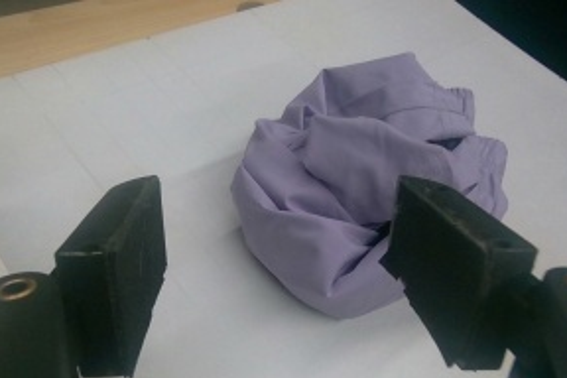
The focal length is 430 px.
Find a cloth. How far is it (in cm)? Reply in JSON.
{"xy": [371, 211], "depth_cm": 23.8}
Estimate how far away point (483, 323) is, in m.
0.080
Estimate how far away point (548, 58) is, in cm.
59.5
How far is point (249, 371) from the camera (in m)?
0.240
